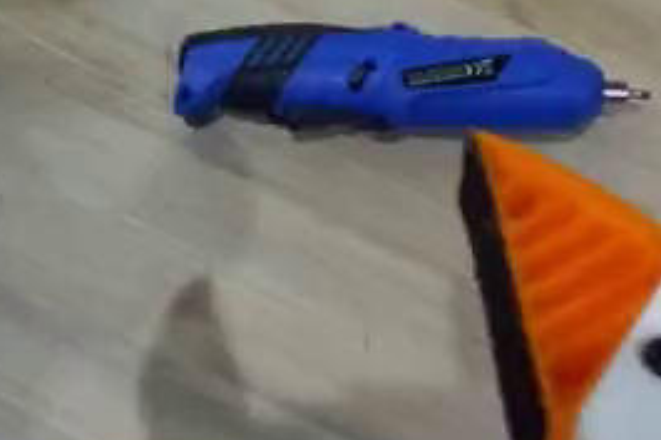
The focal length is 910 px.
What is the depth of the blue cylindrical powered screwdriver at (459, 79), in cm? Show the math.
True size ≈ 21.8 cm
Opposite edges: (180, 73), (625, 83)
Size in the image = √((625 − 180)² + (83 − 73)²) = 445 px
Depth = focal length × true size ÷ size in the image = 910 × 21.8 ÷ 445 = 44.6 cm
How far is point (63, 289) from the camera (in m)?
0.447
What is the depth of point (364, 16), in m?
0.476
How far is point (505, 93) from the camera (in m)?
0.421
